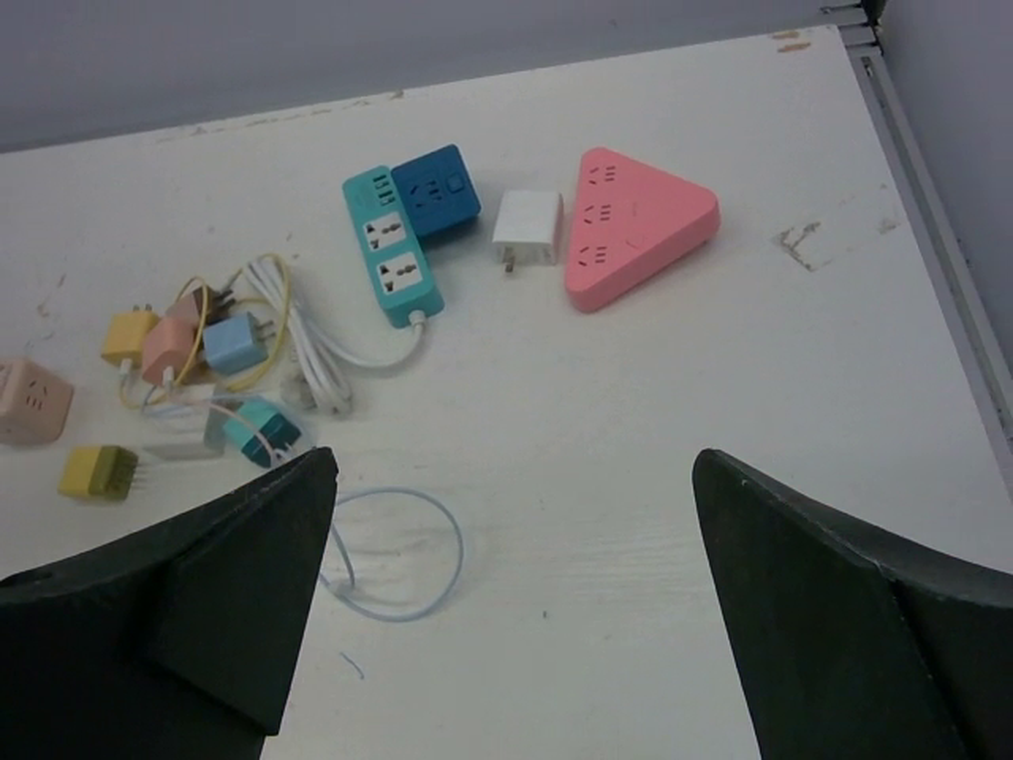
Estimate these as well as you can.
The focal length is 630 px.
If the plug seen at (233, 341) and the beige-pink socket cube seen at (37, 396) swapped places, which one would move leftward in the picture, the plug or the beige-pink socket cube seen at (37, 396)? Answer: the plug
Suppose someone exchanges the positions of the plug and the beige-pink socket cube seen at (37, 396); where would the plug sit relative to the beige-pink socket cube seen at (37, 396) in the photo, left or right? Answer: left
